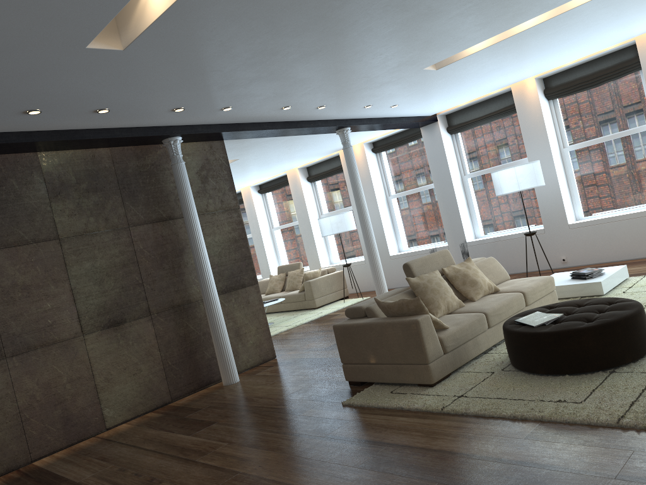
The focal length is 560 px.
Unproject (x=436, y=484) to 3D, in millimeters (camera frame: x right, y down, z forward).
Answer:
(604, 1284, 2969)

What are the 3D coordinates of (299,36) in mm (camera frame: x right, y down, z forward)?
(-183, -1634, 4452)

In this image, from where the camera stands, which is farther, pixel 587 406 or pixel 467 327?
pixel 467 327

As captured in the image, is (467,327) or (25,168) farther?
(25,168)

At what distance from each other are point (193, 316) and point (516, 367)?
371 centimetres

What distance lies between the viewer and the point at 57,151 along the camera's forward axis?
5.77 metres

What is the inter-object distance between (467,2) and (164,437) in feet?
14.9

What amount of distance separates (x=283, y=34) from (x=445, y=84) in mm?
3795

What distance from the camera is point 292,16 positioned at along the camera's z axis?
4.01 m

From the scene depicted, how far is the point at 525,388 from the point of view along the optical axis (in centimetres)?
399

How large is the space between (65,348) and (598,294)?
18.7ft

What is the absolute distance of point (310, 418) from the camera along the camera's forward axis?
454cm

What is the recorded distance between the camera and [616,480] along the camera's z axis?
2.61m

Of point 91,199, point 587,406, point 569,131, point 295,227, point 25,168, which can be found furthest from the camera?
point 295,227

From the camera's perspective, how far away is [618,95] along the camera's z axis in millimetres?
8228

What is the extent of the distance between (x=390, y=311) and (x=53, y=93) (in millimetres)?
3235

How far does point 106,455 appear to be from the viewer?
488cm

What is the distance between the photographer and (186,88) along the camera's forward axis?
16.6ft

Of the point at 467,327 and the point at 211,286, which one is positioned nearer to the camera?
the point at 467,327

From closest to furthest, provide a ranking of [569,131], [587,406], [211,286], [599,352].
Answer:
[587,406] < [599,352] < [211,286] < [569,131]

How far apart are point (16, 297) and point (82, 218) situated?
1020 millimetres

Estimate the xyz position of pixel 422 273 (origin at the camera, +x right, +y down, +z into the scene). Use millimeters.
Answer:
(1034, 316, 5787)

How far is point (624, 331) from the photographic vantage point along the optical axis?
13.0 feet
